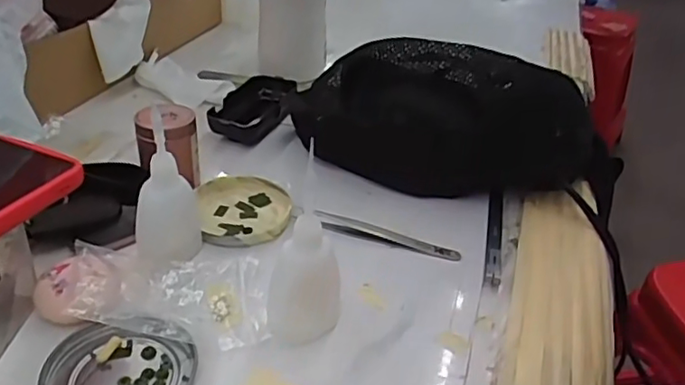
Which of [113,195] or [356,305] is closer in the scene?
[356,305]

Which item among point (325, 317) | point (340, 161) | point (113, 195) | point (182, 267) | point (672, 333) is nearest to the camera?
point (325, 317)

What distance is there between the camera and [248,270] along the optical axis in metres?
0.395

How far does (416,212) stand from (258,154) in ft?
0.537

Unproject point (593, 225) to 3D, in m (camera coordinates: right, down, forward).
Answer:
(0.197, 0.026, 0.472)

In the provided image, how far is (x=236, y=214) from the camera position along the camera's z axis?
0.462 metres

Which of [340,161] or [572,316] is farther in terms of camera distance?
[340,161]

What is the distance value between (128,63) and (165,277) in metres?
0.310

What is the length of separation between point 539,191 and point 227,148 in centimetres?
27.9

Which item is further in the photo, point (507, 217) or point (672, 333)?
point (672, 333)

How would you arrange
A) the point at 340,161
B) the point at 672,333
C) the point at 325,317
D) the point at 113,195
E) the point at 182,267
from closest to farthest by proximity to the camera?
the point at 325,317 → the point at 182,267 → the point at 113,195 → the point at 340,161 → the point at 672,333

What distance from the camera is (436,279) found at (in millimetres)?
418

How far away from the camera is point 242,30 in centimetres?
84.1

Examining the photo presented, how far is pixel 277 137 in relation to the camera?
58.9 centimetres

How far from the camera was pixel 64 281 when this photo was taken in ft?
1.171

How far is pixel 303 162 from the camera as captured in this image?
0.542 meters

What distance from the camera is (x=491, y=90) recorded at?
0.464 metres

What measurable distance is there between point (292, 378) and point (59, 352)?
130 mm

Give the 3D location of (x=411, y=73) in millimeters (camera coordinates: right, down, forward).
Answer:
(59, -101, 509)

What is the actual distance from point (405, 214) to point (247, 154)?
0.548 ft

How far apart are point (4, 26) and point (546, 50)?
0.665m

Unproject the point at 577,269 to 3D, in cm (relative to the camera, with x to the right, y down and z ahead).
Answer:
(16.7, 5.5, 42.6)

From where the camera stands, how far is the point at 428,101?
47.9cm
